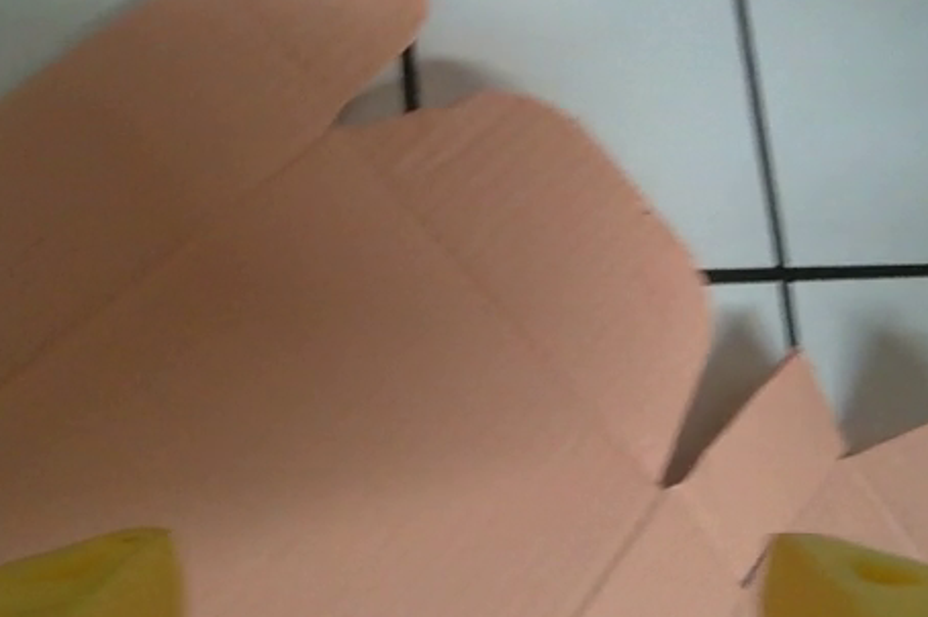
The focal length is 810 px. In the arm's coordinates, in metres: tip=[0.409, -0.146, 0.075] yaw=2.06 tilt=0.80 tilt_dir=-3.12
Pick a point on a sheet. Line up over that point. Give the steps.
Sheet: at (321, 458)
Going straight down, the gripper lands at: (321, 531)
Error right in the image ≈ 0.000 m
Error up in the image ≈ 0.013 m
Image right, in the arm's axes = (cos(yaw), sin(yaw)) = (cos(2.06), sin(2.06)) = (-0.470, 0.883)
Image up, in the arm's axes = (-sin(yaw), cos(yaw)) = (-0.883, -0.470)
Move = error right × image right + error up × image up = 0.000 × (-0.470, 0.883) + 0.013 × (-0.883, -0.470) = (-0.011, -0.006) m
Target = tip + move = (0.409, -0.146) + (-0.011, -0.006) = (0.398, -0.152) m
Length of the move = √((-0.011)² + (-0.006)²) = 0.013 m
Lined up before moving (within 0.02 m)? 0.013 < 0.02, so yes
